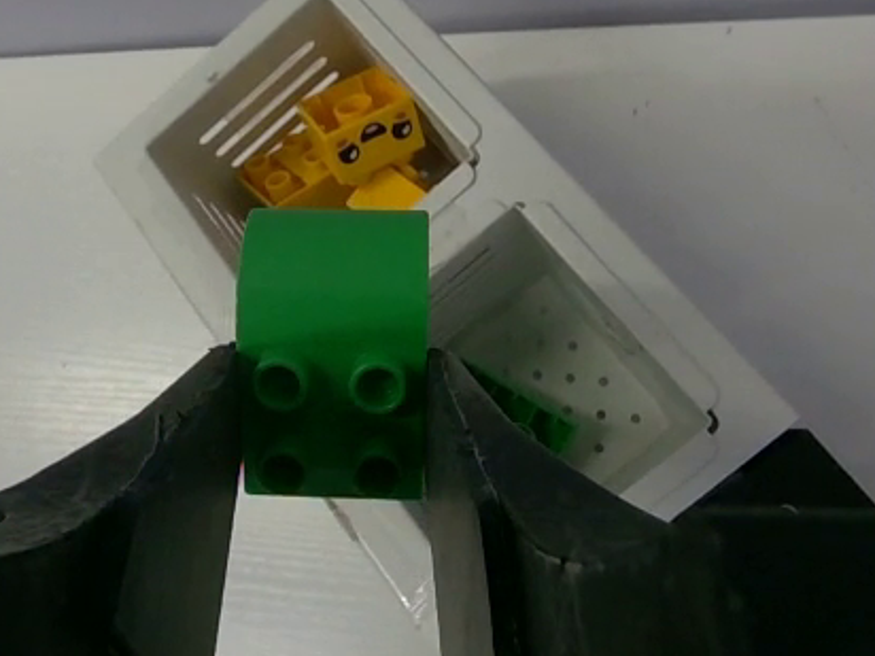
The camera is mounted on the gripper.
Prompt: Before I do anything, I need to know how wide the green brick at (x=334, y=300) is.
Response: about 3.1 cm

Prompt: If you measured the green brick at (x=334, y=300) with a tape, what would you get along its longest side?
Response: about 4.9 cm

Prompt: Ranking the green brick at (x=334, y=300) and the white container by distance from the camera, which comes out farther?
Response: the white container

